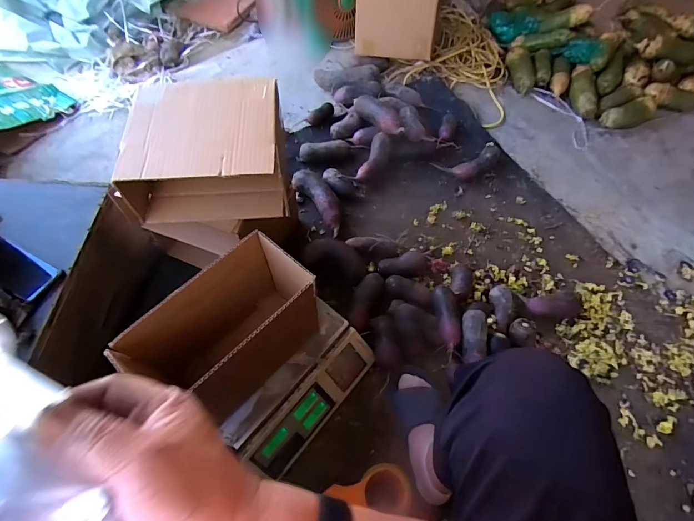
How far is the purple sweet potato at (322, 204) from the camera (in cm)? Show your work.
Opposite edges: (293, 173), (339, 228)
Actual size ≈ 19.5 cm
Size in the image = sqrt((339 - 293)^2 + (228 - 173)^2) = 72 px
Focal length ≈ 370 px
Depth = focal length * actual size / size in the image = 370 * 19.5 / 72 = 100.2 cm
